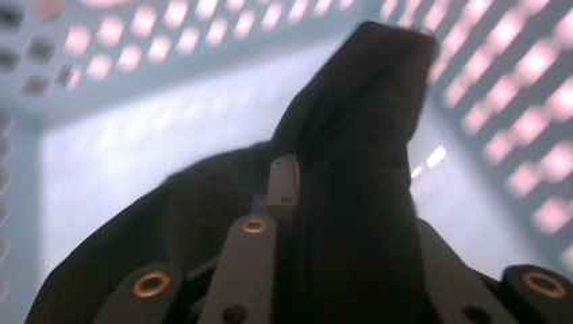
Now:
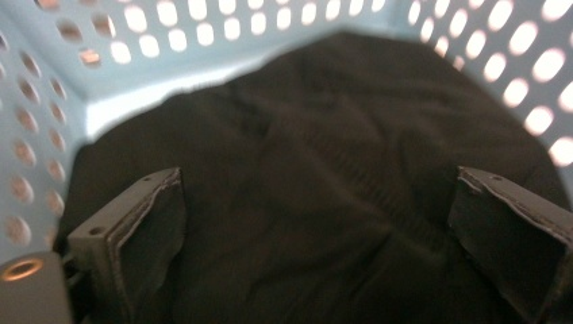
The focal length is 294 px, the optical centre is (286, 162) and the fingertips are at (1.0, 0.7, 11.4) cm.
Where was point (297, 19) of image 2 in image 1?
[283, 18]
